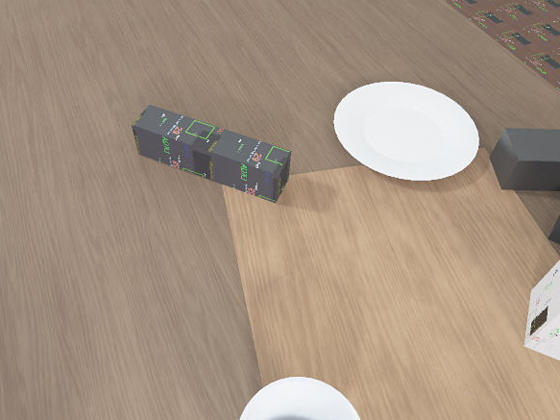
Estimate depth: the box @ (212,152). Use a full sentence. The box @ (212,152) is at a depth of 50.8 centimeters.
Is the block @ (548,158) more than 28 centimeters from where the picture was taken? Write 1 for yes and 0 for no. 1
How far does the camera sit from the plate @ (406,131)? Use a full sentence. The distance between the lens and the plate @ (406,131) is 60.5 centimeters.
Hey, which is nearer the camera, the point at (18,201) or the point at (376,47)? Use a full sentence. Out of the point at (18,201) and the point at (376,47), closest to the camera is the point at (18,201).
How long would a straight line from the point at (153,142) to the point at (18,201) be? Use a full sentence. The distance separating the point at (153,142) and the point at (18,201) is roughly 15.6 centimeters.
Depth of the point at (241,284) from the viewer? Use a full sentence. Measured from the camera, the point at (241,284) is 47.0 centimeters away.
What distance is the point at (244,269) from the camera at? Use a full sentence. Along the camera's viewing axis, the point at (244,269) is 47.9 centimeters out.
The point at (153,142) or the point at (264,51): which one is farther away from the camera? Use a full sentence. Comparing the point at (153,142) with the point at (264,51), the object at greater depth is the point at (264,51).
